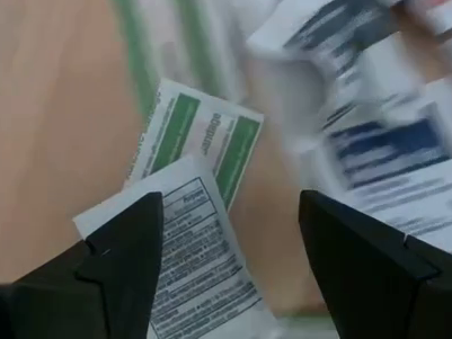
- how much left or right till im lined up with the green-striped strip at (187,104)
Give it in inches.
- left 0.5 inches
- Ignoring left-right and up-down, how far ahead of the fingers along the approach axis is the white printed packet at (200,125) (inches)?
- 0.4 inches
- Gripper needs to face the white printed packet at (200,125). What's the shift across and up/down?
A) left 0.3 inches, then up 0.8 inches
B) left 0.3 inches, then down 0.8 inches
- A) left 0.3 inches, then up 0.8 inches
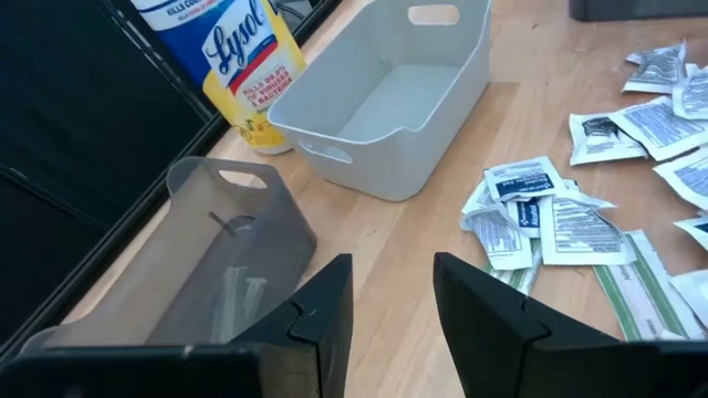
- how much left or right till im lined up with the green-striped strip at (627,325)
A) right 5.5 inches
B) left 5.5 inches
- A) right 5.5 inches
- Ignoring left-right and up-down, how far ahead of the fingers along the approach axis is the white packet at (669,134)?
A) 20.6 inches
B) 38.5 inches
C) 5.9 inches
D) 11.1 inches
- C) 5.9 inches
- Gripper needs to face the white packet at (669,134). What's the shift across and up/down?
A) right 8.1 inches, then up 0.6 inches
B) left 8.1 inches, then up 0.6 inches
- A) right 8.1 inches, then up 0.6 inches
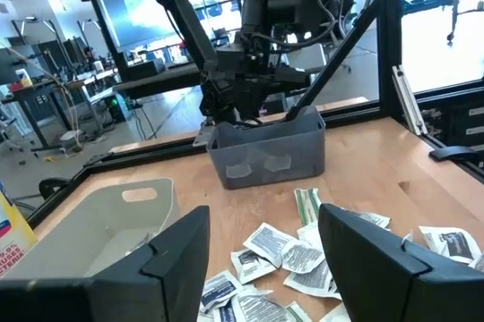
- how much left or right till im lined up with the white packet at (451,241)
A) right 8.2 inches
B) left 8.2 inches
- A) right 8.2 inches
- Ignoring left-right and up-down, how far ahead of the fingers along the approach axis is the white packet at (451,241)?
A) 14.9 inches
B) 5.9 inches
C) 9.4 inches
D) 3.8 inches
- B) 5.9 inches
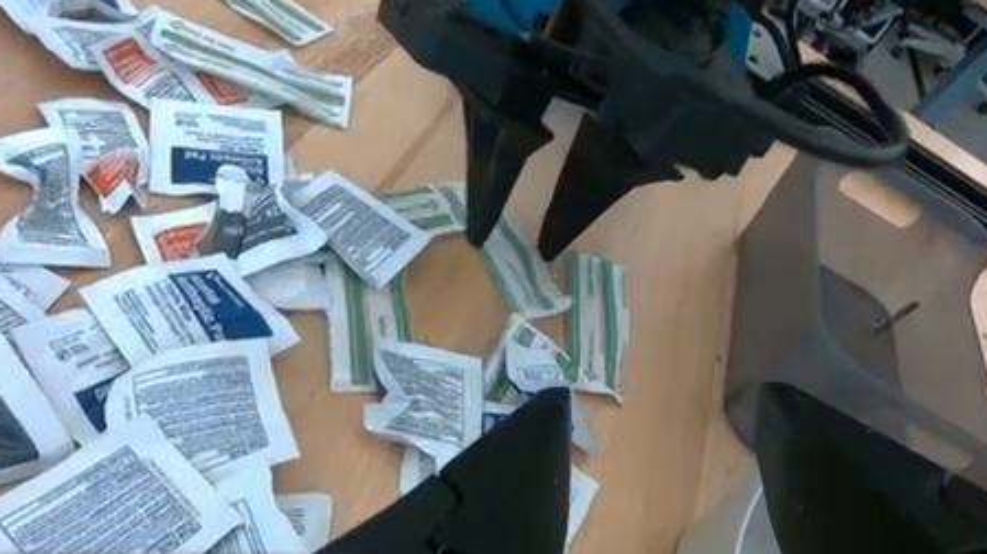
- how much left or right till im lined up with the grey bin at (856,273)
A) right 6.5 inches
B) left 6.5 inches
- A) right 6.5 inches
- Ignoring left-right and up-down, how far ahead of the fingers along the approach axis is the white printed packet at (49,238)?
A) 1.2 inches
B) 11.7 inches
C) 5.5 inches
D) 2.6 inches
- C) 5.5 inches
